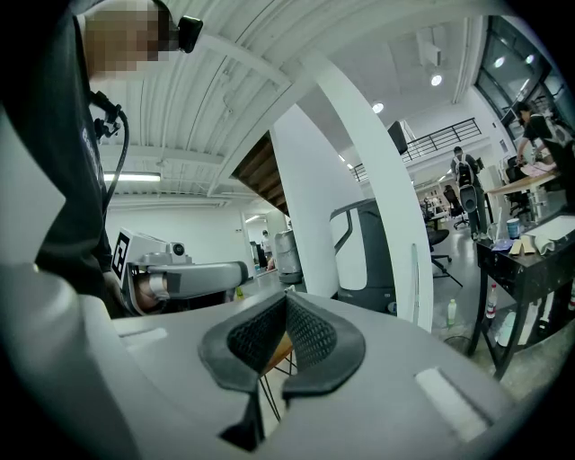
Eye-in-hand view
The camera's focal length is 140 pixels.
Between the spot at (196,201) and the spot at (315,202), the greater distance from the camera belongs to the spot at (196,201).
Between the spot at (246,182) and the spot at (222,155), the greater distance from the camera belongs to the spot at (246,182).
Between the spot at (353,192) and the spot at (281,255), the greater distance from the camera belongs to the spot at (353,192).
